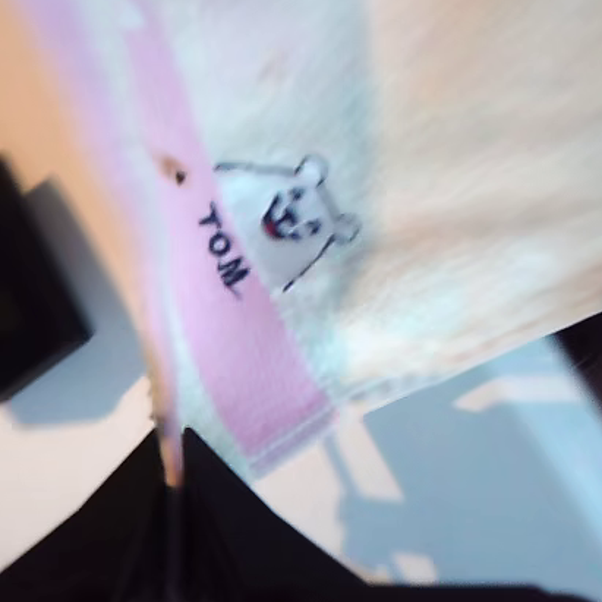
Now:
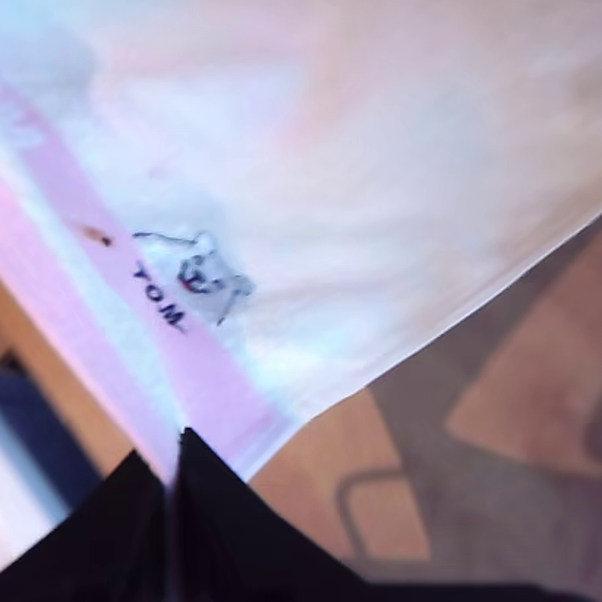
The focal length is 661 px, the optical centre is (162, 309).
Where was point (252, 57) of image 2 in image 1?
out of view
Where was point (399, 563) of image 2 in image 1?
out of view
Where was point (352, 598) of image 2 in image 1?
on the gripper
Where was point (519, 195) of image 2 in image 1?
out of view
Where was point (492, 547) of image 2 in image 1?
out of view
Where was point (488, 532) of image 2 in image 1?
out of view
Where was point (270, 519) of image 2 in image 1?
on the gripper
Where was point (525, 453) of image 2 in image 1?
out of view
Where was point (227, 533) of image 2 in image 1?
on the gripper
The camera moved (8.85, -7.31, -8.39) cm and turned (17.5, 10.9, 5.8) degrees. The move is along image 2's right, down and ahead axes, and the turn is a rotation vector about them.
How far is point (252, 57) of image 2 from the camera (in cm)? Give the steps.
Same point in image 1: out of view, so can't triangulate
Estimated depth ≈ 26.9 cm
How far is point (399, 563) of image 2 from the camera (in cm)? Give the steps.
Same point in image 1: out of view, so can't triangulate
Estimated depth ≈ 24.0 cm
